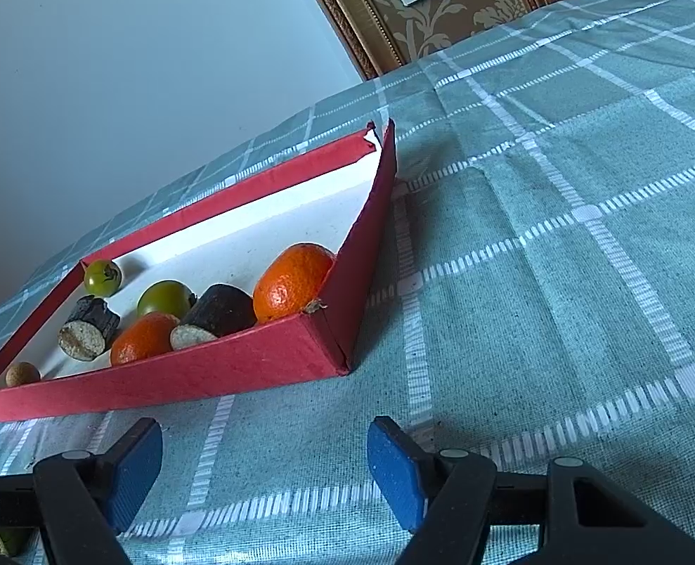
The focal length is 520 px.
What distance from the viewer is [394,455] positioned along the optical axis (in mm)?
110

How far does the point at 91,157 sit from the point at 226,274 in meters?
0.706

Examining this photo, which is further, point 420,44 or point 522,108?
point 420,44

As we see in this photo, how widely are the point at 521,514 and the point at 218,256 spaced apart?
32.4 centimetres

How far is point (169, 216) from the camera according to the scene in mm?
420

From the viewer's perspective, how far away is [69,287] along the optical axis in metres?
0.443

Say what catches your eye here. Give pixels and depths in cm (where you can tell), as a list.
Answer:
- small brown nut [21, 374]
- green scrap [11, 540]: 17.1 cm
- tray [199, 376]: 22.7 cm
- checked tablecloth [586, 271]: 19.1 cm

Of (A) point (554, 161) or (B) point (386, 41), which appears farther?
(B) point (386, 41)

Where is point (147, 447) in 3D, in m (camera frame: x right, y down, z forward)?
(-0.045, 0.038, 0.109)

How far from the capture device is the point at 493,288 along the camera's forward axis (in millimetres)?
211

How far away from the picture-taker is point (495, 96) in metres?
0.397

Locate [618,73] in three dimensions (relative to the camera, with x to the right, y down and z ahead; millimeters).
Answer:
(205, -153, 330)

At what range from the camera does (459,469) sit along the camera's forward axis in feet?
0.295

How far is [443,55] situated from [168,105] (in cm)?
52.7

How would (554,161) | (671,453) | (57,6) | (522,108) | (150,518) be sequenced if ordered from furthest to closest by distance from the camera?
(57,6), (522,108), (554,161), (150,518), (671,453)

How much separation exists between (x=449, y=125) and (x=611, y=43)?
17.7 centimetres

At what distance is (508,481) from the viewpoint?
0.294ft

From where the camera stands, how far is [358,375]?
0.208 meters
